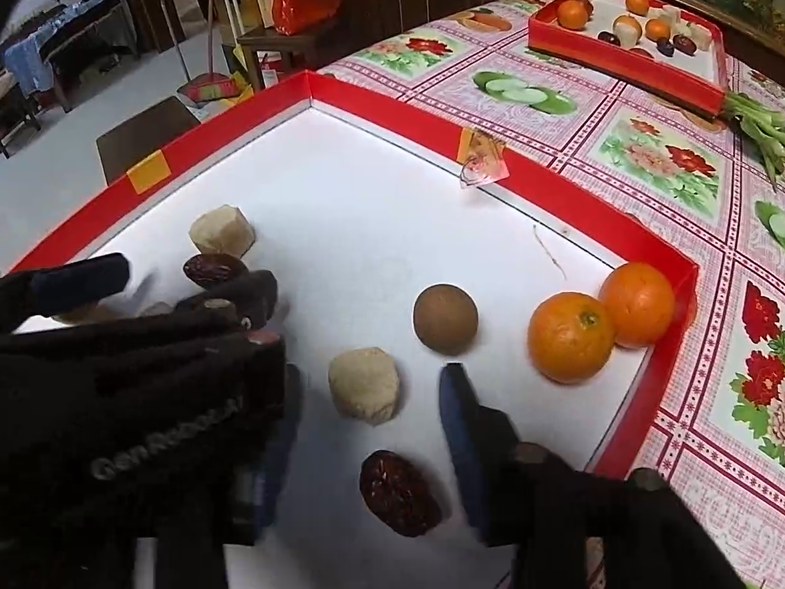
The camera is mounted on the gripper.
the brown round fruit at <444, 312> breadth: 2.2 centimeters
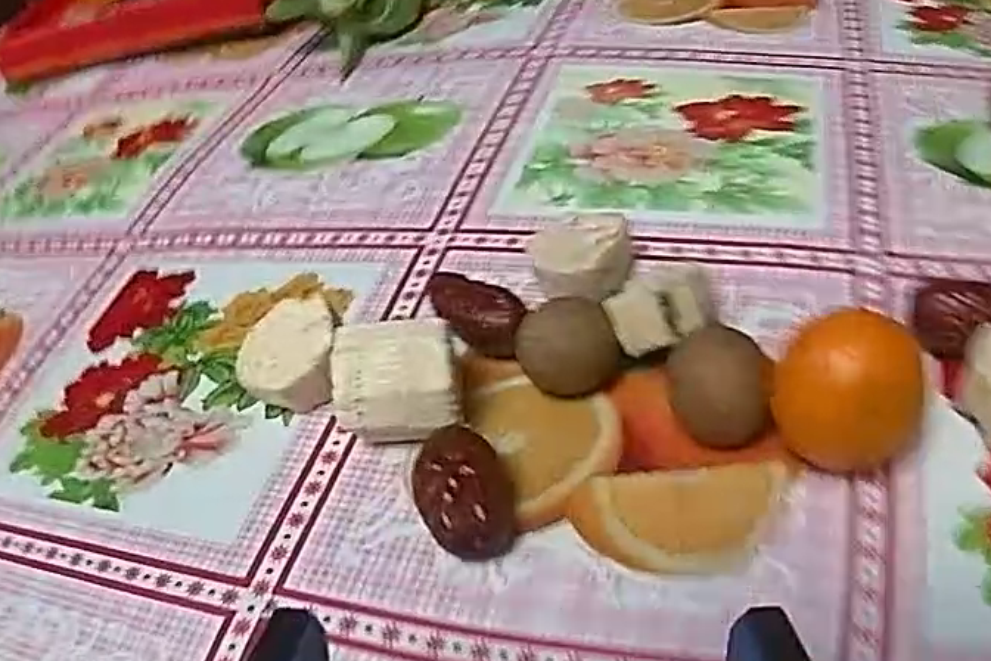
the wrinkled dark red dried date at <462, 490> breadth: 1.8 centimeters
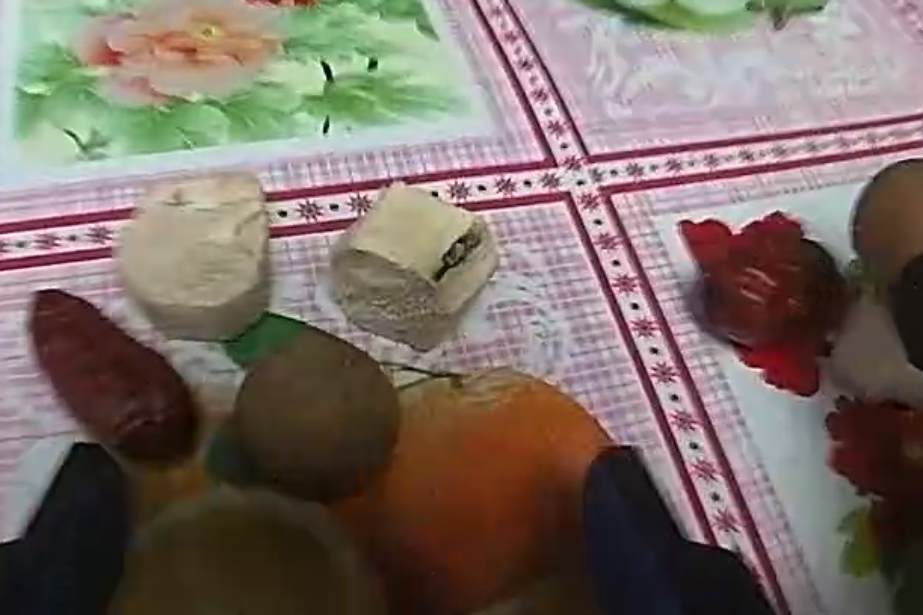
the rough brown round fruit at <319, 407> breadth: 2.2 centimeters
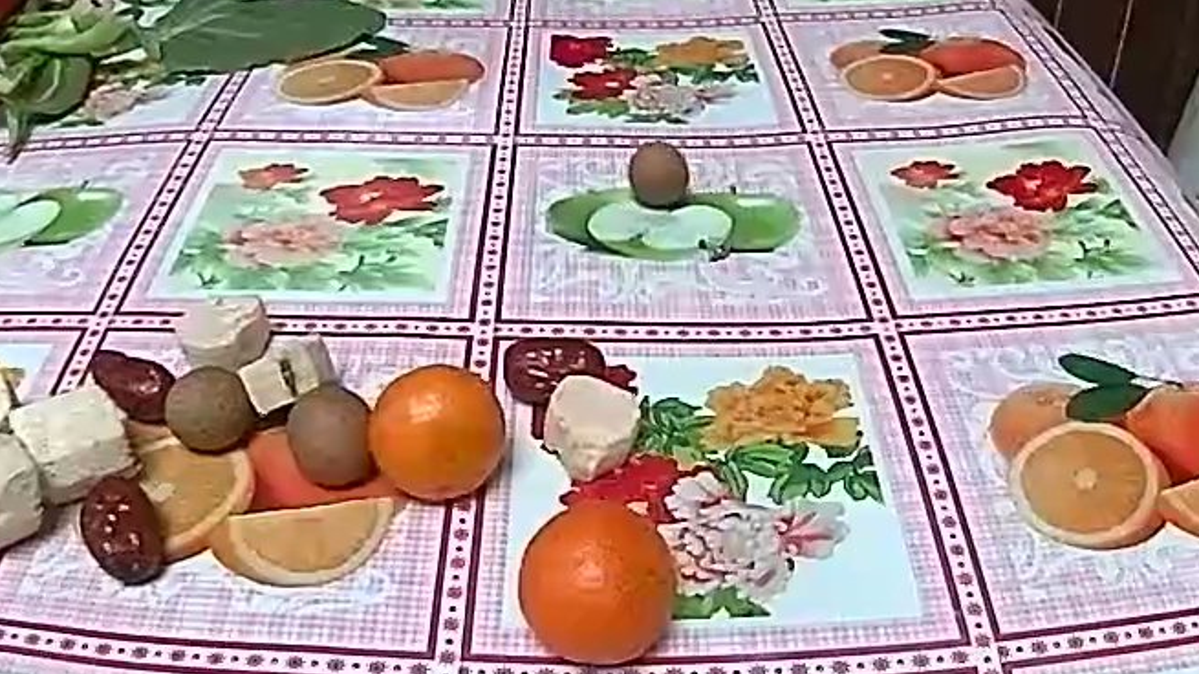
the orange at <592, 583> breadth: 3.1 centimeters
